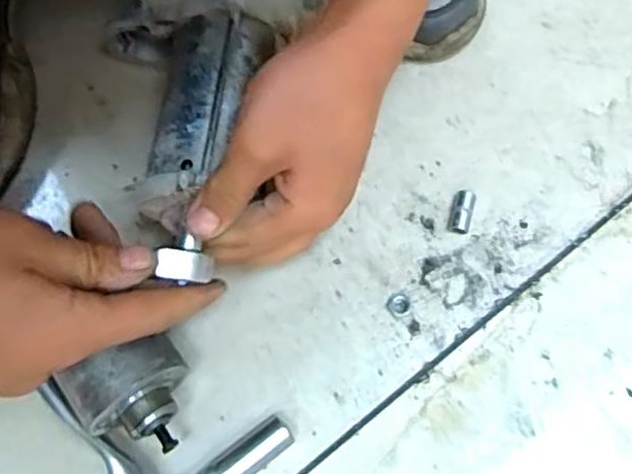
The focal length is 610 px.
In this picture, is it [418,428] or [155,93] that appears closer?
[418,428]

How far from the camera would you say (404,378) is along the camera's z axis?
35.3 cm

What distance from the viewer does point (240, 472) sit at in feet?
1.099

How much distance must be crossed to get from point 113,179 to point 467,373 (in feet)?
0.817

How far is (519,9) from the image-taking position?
407 millimetres

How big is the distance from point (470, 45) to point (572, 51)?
0.233 ft

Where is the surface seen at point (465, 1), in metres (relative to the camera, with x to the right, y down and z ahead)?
(0.097, -0.152, 0.374)

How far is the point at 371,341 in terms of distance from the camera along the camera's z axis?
361 mm

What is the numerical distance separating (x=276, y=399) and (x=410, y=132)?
0.594ft

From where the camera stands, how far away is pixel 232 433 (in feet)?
1.179

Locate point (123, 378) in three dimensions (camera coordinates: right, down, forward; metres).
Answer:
(-0.088, 0.066, 0.325)

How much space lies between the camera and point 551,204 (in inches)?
14.44

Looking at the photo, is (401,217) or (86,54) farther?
(86,54)

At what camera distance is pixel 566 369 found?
0.339 metres

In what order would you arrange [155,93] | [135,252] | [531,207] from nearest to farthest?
[135,252], [531,207], [155,93]

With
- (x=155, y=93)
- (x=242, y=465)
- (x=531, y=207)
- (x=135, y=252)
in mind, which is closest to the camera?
(x=135, y=252)

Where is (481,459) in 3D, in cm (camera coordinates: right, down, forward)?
(9.2, 12.1, 33.5)

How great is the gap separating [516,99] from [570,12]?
82 mm

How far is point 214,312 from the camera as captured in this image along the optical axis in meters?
0.379

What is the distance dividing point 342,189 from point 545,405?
0.557ft

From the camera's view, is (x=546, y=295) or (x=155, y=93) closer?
(x=546, y=295)

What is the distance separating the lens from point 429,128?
39.4 centimetres

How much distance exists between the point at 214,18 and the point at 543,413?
287 millimetres
